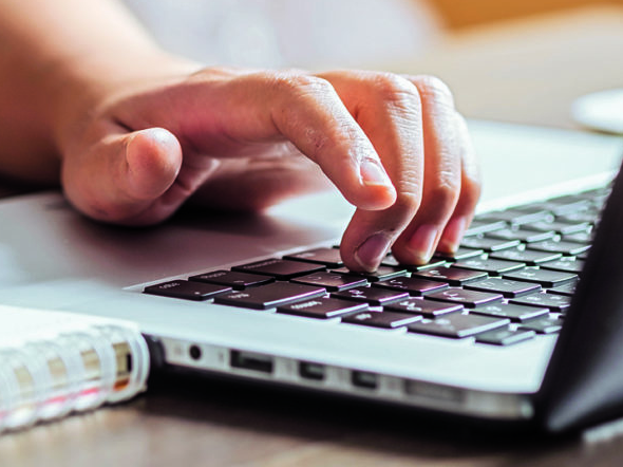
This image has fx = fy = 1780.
Q1. Straight-line distance, the laptop keyboard near <435, 294> to the point at <82, 372>, in millimetres? Roughly is fine. Return JSON.
A1. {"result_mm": 118}

Q2. How far from the point at <446, 139> is the point at <404, 249>, in millimetres? Roughly is fine. Return JSON.
A2. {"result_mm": 46}

Q3. Depth reading at the laptop keyboard, in millimetres? Roughly is fine. Return JSON.
A3. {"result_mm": 520}

Q4. distance camera the point at <461, 187>
Give it in millimetres. Roughly is fine. Return JSON.
A4. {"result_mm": 588}

Q5. Quick one: depth of the point at <82, 372>, in millimetres? Roughly is fine. Return JSON.
A5. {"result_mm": 465}

Q6. The point at <404, 249>: more than 1000 millimetres from the lens or not? Return JSON.
A6. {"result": false}

Q7. Guess how far the point at <446, 139> is from the lens. Give it in millimetres. Roughly is fine. Return JSON.
A7. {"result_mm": 588}

